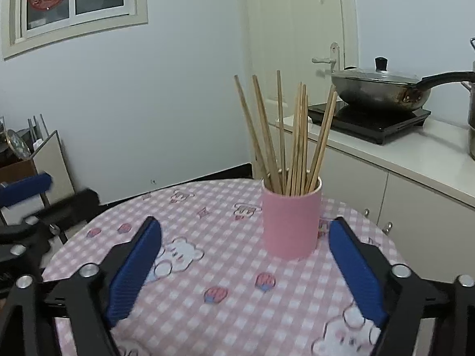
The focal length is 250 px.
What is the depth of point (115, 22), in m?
1.287
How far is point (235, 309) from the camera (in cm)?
25.6
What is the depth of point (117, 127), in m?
1.494
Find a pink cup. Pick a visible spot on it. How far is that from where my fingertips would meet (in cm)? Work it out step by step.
Where the fingertips would meet: pixel (245, 224), depth ≈ 12.9 cm
Pink cup: pixel (291, 220), depth ≈ 29.9 cm
Forward = object depth - fingertip depth = 29.9 - 12.9 = 17.0 cm
Right of the fingertips ≈ 5.8 cm
Down from the fingertips ≈ 4.4 cm
Total distance = sqrt(forward^2 + right^2 + down^2) = sqrt(17.0^2 + 5.8^2 + 4.4^2) = 18.5 cm
